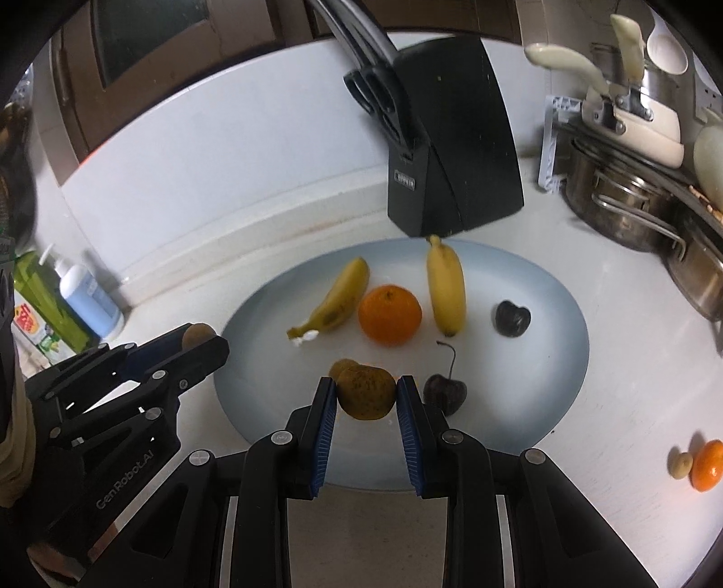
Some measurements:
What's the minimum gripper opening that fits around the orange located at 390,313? ~0.047 m
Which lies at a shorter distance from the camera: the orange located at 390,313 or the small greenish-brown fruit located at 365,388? the small greenish-brown fruit
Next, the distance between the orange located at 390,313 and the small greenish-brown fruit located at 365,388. ~0.092 m
